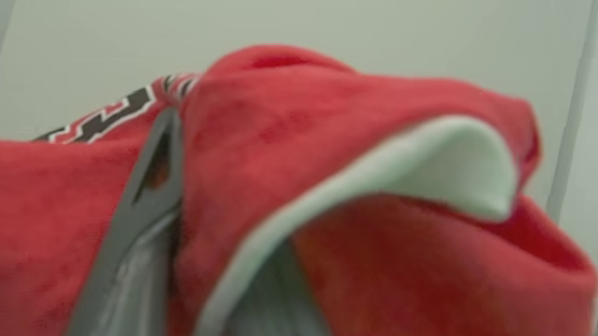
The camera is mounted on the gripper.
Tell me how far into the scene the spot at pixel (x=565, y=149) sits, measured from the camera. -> 989 mm
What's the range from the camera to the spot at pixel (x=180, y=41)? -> 550 mm
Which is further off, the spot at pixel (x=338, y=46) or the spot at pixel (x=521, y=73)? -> The spot at pixel (x=521, y=73)
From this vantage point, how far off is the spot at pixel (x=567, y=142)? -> 979 mm
